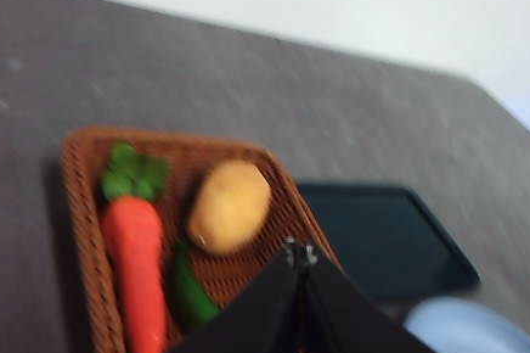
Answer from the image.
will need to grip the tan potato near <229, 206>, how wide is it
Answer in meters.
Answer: Best guess: 0.061 meters.
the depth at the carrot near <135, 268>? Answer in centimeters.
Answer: About 37.8 centimeters.
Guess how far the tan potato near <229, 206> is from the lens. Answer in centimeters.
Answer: Its depth is about 43.1 centimeters.
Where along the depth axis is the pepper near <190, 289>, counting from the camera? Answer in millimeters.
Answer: About 391 millimeters from the camera.
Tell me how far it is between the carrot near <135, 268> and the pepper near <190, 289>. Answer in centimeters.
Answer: Looks like 4.1 centimeters.
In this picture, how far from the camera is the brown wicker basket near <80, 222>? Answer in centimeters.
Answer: Somewhere near 36.3 centimeters.
